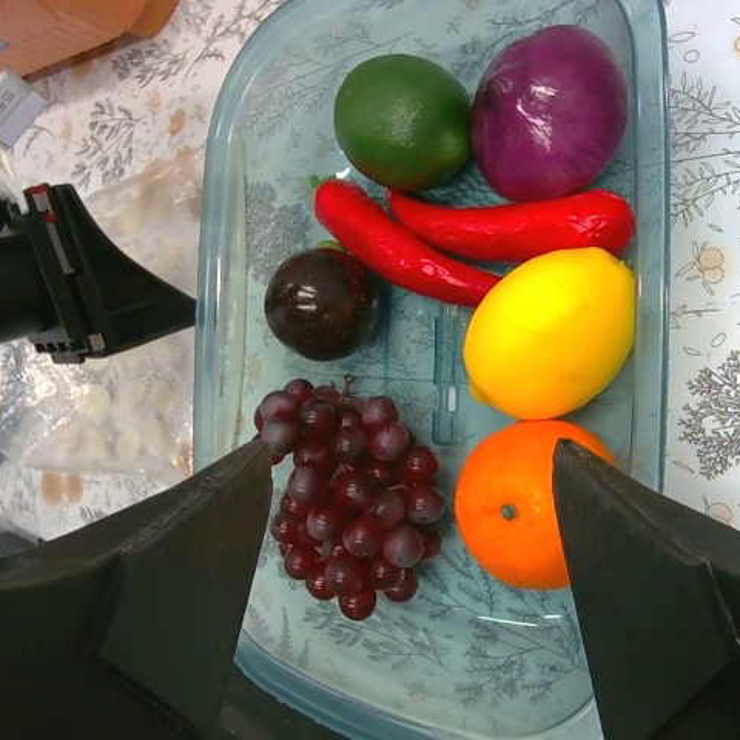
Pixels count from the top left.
- An arrow drawn on the photo from the dark purple fruit @ (321, 293) to the orange @ (503, 497) points which way horizontally, right or left?
= right
- If this picture were rotated 90 degrees clockwise, which of the orange @ (503, 497) or the dark purple fruit @ (321, 293) would be further left?
= the orange
- Hauling the red chili @ (349, 215) over to the orange @ (503, 497), which side of the red chili @ (349, 215) is the leading side, left or right?
= right
